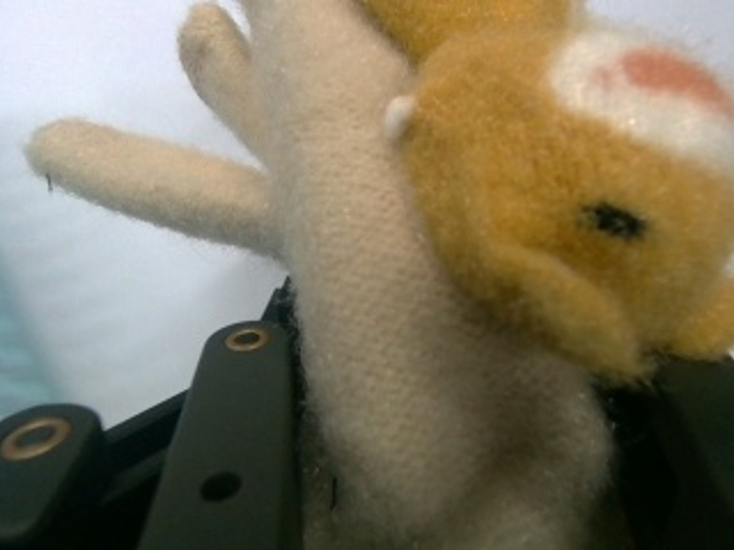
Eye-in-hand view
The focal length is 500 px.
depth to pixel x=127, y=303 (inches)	8
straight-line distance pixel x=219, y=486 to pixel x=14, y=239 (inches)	9
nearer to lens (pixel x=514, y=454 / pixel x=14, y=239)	pixel x=514, y=454
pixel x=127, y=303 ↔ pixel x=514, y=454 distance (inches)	7
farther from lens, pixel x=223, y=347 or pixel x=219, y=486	pixel x=223, y=347
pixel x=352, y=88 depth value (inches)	3
